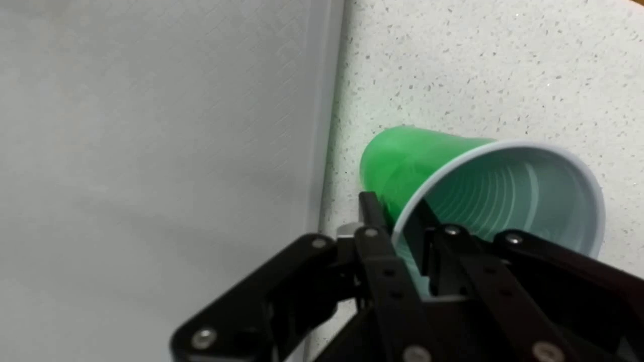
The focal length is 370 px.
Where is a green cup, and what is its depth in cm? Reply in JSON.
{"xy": [478, 193], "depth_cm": 19.9}
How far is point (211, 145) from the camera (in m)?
0.248
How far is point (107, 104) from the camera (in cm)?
23.9
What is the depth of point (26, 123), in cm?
24.3
